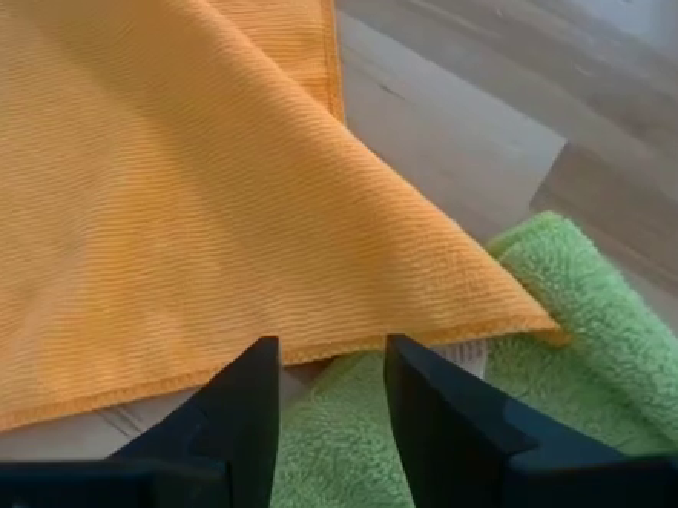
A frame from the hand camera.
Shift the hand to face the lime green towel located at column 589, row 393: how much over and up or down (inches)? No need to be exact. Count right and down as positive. 4, 2
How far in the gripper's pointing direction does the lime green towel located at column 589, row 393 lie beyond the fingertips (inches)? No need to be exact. 2
